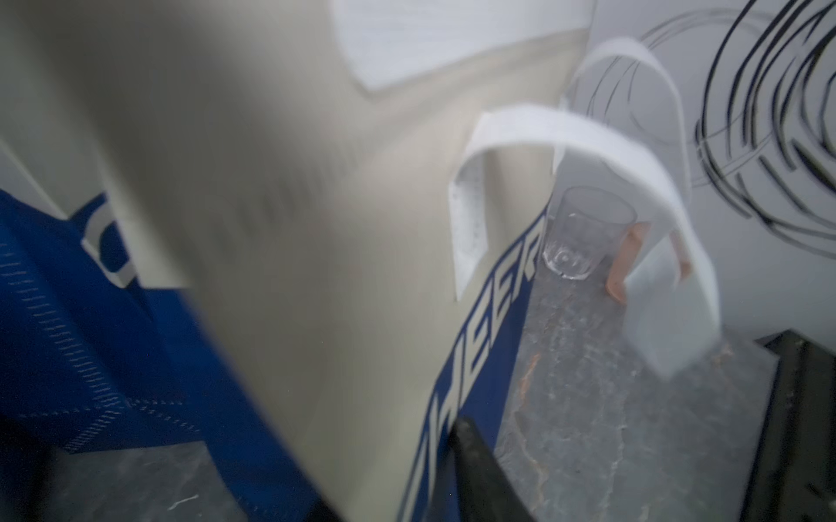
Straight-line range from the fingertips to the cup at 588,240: 35 centimetres.
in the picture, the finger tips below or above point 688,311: Below.
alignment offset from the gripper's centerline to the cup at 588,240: 21 centimetres to the right, then 5 centimetres down.
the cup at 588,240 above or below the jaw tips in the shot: Above.
